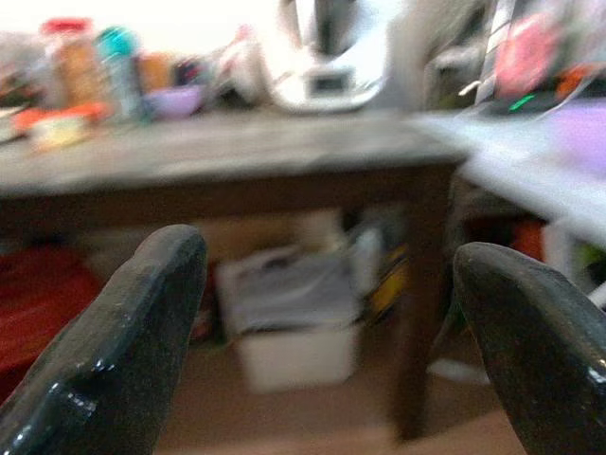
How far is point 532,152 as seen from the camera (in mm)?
493

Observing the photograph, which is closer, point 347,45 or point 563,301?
point 563,301

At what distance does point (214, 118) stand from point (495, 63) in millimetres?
640

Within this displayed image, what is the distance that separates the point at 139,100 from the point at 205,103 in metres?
0.242

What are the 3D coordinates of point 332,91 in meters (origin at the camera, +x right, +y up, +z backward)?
(0.061, 0.302, -0.870)

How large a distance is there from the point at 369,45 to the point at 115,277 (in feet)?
3.123

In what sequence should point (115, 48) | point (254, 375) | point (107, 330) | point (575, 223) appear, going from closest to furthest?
1. point (107, 330)
2. point (575, 223)
3. point (115, 48)
4. point (254, 375)

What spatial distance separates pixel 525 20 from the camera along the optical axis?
0.775m

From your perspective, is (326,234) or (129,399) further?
(326,234)

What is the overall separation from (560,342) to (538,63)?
36.73 inches

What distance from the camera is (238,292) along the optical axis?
3.287ft

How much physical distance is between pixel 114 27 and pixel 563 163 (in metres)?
0.868

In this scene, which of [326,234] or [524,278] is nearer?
[524,278]

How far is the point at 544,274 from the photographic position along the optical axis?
7.6cm

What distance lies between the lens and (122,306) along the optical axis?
65 mm

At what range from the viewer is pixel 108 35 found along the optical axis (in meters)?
0.808

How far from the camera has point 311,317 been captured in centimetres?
92.8

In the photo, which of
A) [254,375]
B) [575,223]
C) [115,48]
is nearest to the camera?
[575,223]

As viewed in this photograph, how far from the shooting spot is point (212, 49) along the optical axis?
107.4 cm

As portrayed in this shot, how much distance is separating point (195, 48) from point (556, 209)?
3.267 ft

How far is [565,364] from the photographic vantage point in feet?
0.206

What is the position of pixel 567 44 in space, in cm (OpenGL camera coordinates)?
(59.1, 40.8, -86.3)

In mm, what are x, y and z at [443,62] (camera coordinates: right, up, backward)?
(333, 394, -925)
